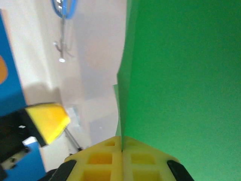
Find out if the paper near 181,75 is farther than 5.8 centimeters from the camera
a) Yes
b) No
a)
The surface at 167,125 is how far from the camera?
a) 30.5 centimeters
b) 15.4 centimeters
b)
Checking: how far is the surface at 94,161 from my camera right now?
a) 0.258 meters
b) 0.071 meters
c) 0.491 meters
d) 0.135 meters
b)
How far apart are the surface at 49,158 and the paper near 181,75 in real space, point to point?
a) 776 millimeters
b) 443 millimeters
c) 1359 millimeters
a)
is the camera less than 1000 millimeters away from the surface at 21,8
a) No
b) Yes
b)
